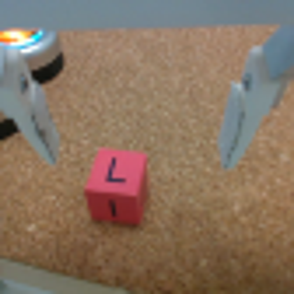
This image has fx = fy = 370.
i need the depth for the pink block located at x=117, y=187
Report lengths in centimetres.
22.5 cm.

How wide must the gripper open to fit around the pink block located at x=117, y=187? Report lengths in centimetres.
3.5 cm.

